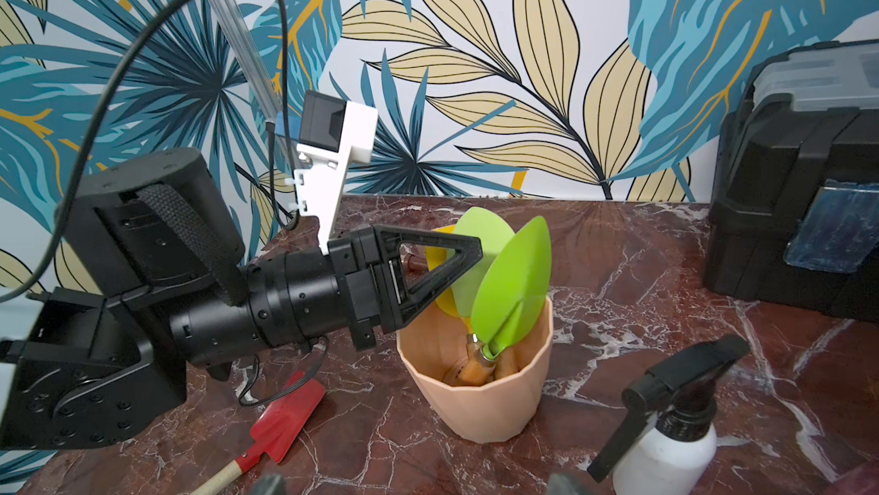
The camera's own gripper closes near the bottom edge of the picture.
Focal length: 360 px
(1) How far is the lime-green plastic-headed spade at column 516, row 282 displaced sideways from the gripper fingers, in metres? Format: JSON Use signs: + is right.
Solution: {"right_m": 0.073}
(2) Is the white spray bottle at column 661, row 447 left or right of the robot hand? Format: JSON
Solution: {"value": "right"}
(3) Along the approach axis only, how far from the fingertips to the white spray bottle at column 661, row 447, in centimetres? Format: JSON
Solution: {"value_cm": 9.7}
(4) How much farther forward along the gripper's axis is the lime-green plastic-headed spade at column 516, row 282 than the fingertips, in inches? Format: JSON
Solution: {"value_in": 6.8}
